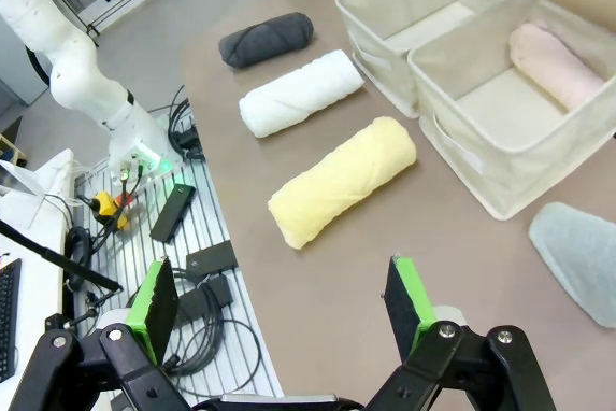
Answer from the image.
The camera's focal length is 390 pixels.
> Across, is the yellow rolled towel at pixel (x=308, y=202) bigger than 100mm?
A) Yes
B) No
B
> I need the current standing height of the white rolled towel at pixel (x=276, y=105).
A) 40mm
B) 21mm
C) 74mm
C
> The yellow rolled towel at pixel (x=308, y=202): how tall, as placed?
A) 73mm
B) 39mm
A
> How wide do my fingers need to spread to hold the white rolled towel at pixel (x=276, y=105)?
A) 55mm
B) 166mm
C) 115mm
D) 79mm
D
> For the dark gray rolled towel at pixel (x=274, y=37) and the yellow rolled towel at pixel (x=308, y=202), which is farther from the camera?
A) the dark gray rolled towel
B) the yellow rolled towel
A
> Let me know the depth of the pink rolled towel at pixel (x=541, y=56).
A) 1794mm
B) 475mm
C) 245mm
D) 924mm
B
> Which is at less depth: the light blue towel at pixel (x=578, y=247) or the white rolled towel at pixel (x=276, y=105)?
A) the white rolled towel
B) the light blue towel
B
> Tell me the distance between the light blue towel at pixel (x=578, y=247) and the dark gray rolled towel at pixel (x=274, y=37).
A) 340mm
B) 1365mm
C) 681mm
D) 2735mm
C
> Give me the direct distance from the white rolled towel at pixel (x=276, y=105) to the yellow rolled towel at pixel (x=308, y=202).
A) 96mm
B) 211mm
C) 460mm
B
